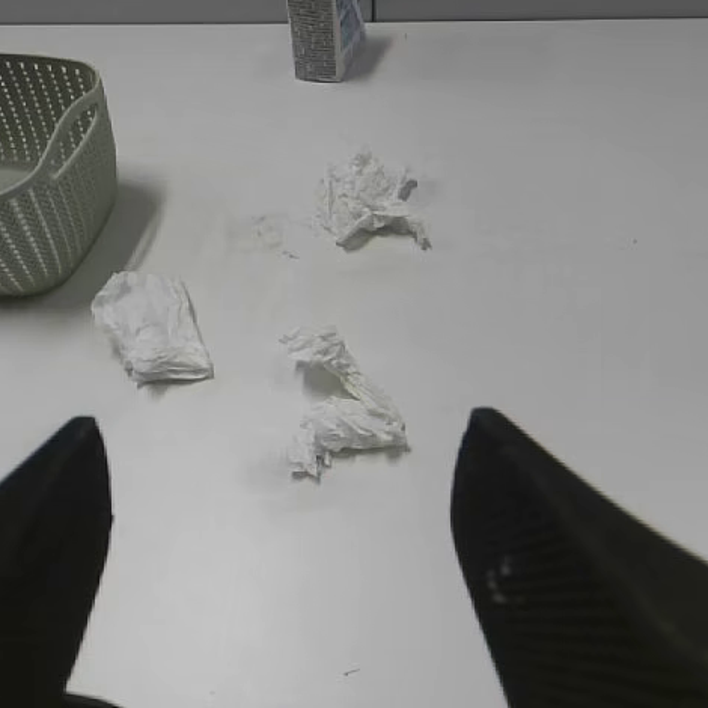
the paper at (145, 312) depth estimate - 0.422 m
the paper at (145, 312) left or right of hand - left
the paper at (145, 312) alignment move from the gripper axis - left: 0.074 m, down: 0.098 m
